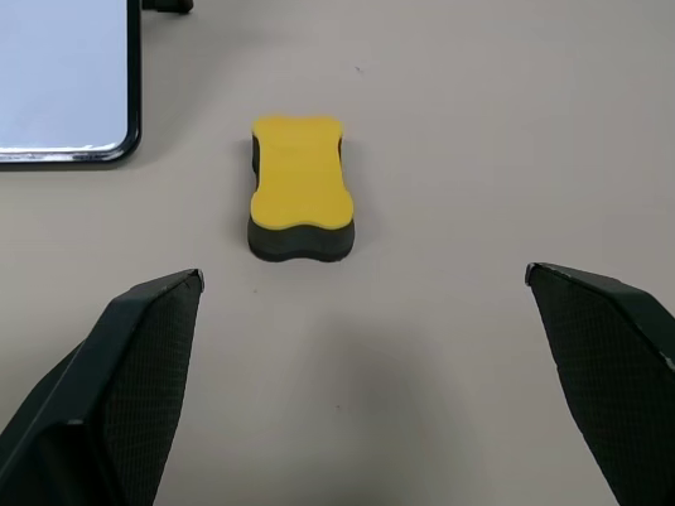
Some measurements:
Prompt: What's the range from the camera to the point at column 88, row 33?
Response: That's 21.0 centimetres.

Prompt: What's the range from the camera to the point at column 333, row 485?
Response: That's 13.0 centimetres.

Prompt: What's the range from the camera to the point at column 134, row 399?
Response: That's 6.6 centimetres.

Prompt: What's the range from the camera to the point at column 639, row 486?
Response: That's 7.2 centimetres.

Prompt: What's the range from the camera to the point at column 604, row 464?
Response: That's 7.9 centimetres.

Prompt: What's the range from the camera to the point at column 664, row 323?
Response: That's 7.2 centimetres.

